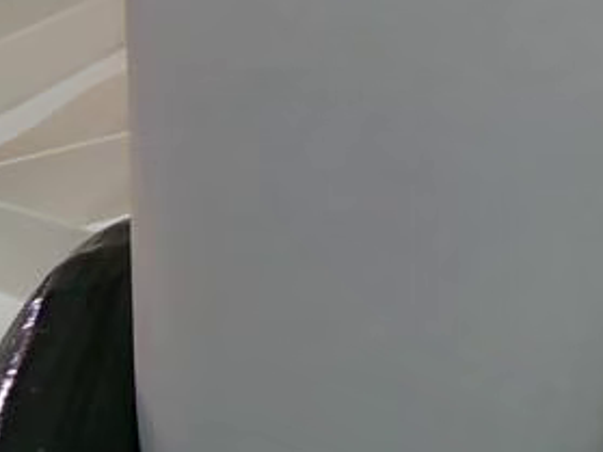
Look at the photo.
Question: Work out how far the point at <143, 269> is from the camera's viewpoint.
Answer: About 6.3 cm

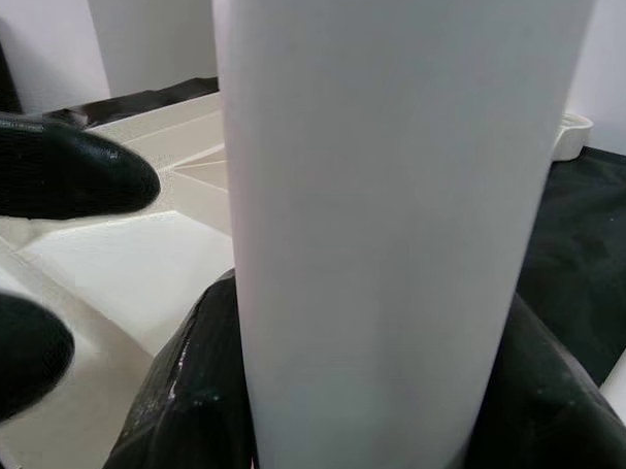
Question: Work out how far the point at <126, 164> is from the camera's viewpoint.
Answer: About 10.4 cm

